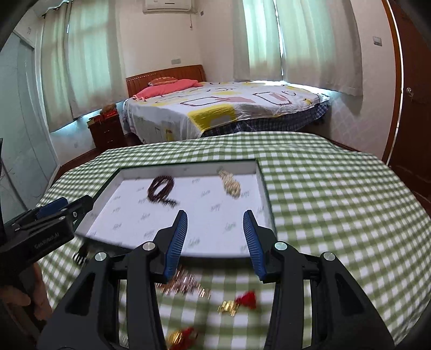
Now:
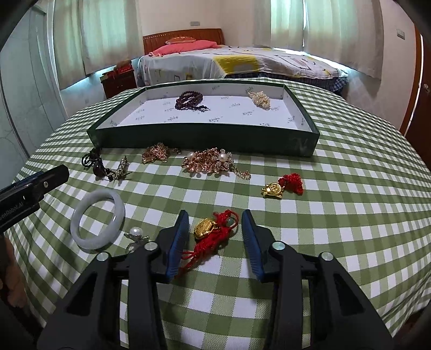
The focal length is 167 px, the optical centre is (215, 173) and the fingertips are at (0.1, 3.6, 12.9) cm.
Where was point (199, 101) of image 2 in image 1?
[170, 189]
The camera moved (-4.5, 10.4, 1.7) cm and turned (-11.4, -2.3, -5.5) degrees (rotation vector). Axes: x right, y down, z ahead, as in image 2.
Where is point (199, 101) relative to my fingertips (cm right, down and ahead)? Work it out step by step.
Same point in image 1: (170, 189)
Lens distortion: too large to triangulate
Depth by eye ≈ 30.8 cm
Right of the camera ≈ -3.2 cm
Down from the camera ≈ -14.4 cm
From the fingertips = (right, down, depth) - fingertips = (-3.2, -14.4, 30.8) - (0.1, 3.6, 12.9) = (-3.3, -18.0, 17.9) cm
Would closing now pinch that exact spot? no
